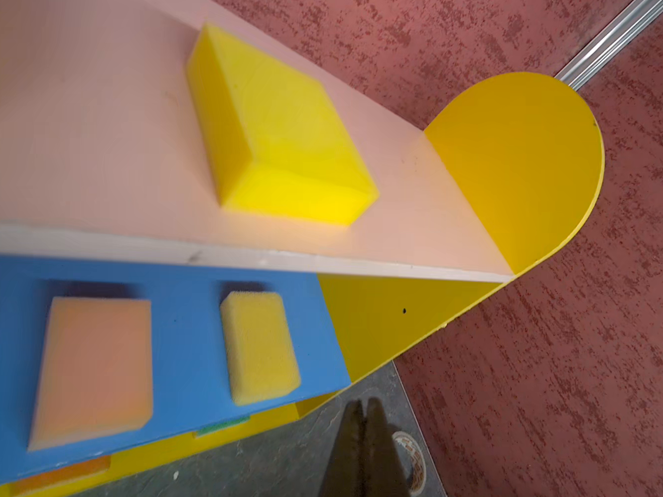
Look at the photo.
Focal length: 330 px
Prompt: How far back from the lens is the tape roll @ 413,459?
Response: Maybe 627 mm.

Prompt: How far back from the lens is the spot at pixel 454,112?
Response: Maybe 376 mm.

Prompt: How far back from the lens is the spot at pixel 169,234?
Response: Maybe 114 mm.

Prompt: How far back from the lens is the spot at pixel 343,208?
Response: Maybe 162 mm.

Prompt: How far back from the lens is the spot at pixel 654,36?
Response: Maybe 475 mm.

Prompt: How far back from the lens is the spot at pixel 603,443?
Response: Maybe 505 mm.

